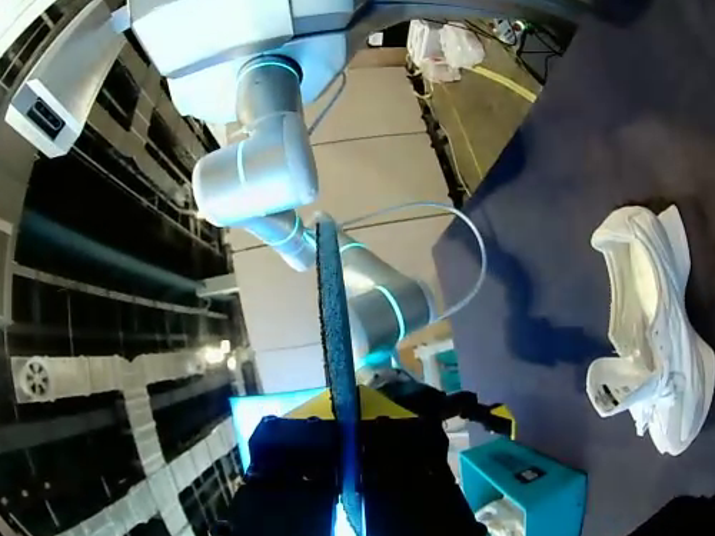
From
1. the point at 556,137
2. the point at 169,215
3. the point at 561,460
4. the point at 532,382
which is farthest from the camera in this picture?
the point at 169,215

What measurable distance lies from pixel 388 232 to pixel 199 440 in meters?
5.295

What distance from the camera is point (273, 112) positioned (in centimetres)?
40.9

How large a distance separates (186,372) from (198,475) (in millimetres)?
2041

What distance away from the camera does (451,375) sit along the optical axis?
6.290 feet

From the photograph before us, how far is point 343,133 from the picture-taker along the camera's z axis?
2441mm

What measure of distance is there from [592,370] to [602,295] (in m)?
0.192

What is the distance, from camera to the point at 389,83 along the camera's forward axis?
252.6 cm

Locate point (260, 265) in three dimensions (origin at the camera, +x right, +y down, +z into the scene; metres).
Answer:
(-0.732, -0.022, 2.218)

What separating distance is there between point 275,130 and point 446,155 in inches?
93.17

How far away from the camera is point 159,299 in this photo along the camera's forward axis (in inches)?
176.55

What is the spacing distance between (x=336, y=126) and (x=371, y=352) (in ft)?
7.915

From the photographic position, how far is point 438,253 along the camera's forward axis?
1.035 metres

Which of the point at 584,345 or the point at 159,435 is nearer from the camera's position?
the point at 584,345

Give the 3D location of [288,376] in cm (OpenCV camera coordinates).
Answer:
(-53.9, 84.8, 221.2)

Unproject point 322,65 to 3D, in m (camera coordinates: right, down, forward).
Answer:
(-0.067, -0.400, 0.496)

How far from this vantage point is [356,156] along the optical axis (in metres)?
2.426

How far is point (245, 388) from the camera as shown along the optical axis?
5.813m

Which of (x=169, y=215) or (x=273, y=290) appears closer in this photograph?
(x=273, y=290)

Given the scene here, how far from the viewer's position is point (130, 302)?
3.768 meters

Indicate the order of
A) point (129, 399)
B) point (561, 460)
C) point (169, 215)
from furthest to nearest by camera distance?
point (169, 215) → point (129, 399) → point (561, 460)

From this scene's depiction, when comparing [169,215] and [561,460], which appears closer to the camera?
[561,460]

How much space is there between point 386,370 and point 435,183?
7.603 ft
